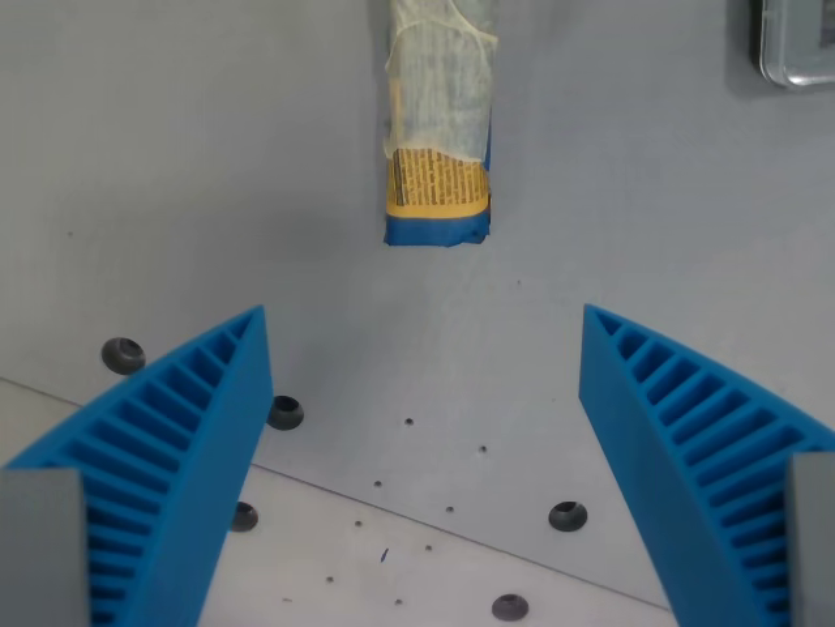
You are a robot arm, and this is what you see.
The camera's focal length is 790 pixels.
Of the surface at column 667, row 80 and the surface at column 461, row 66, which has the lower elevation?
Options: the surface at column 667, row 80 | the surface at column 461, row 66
the surface at column 667, row 80
